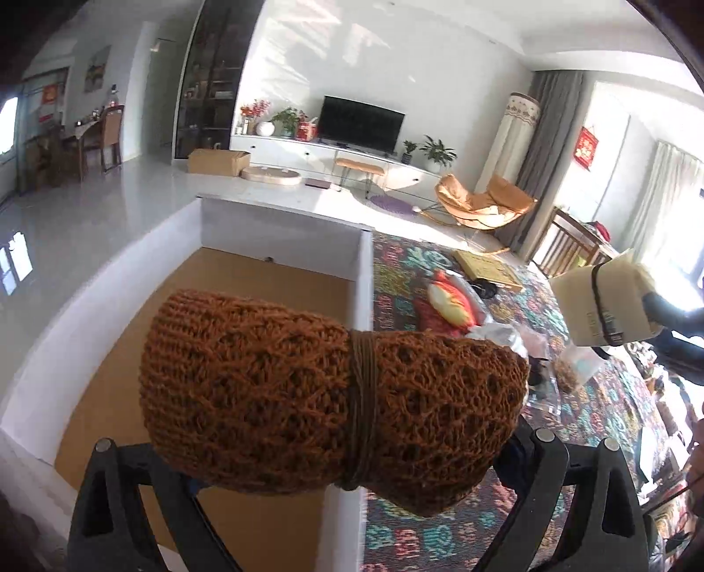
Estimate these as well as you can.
Q1. Is the spot at pixel (544,369) more distant from the camera than 0.5 ft? Return a boolean.
A1. True

Q2. What depth would a depth sensor at the camera report for the spot at pixel (511,142) in feet?
A2. 7.1

Q3. From where this photo was taken, how far away is the spot at pixel (338,258) in feet?
A3. 1.5

